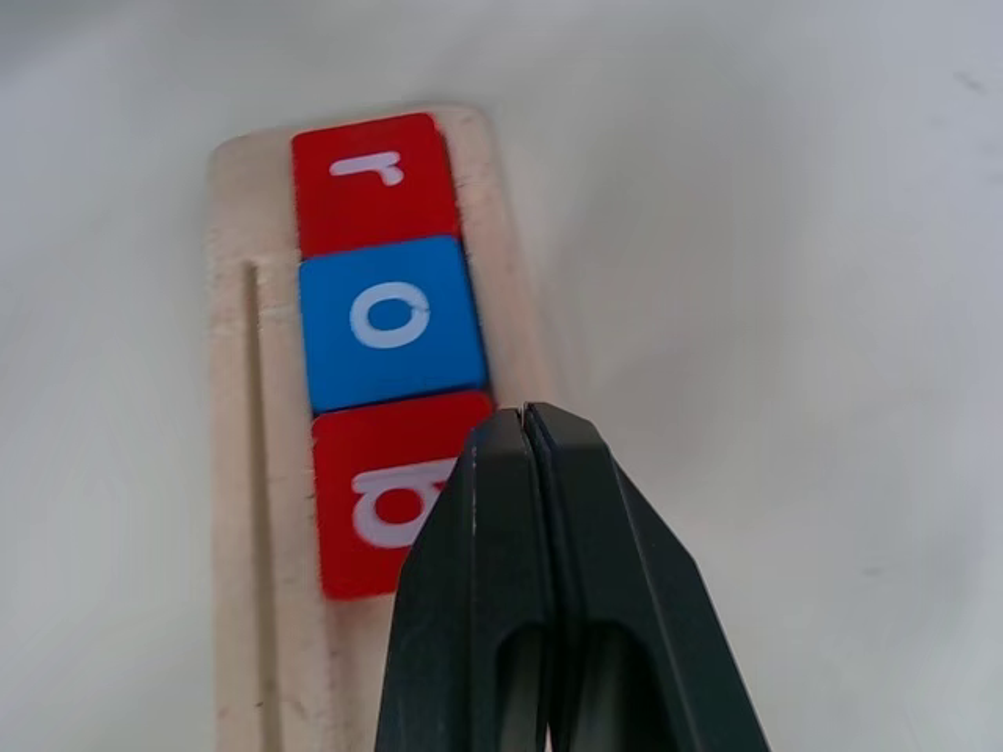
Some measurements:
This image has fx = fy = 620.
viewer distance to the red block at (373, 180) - 13 cm
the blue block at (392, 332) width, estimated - 3 cm
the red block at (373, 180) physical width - 3 cm
